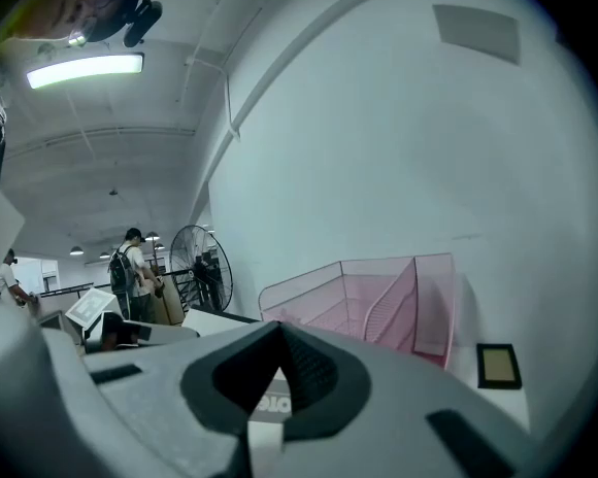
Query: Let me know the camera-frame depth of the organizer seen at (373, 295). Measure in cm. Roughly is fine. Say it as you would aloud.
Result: Forty-two centimetres
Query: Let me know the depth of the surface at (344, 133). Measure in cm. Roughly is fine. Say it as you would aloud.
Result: Forty-eight centimetres
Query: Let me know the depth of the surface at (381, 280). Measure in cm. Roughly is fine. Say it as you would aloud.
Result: Forty centimetres
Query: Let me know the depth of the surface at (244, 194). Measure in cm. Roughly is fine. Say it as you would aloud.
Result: One hundred four centimetres
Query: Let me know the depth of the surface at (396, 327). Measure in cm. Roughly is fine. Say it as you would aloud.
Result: Twenty centimetres
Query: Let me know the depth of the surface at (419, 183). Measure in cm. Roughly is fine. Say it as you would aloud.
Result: Thirty-five centimetres
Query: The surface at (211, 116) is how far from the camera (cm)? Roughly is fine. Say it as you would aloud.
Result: One hundred forty-two centimetres
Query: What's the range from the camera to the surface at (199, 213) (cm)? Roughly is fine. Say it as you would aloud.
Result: Two hundred eighty-four centimetres
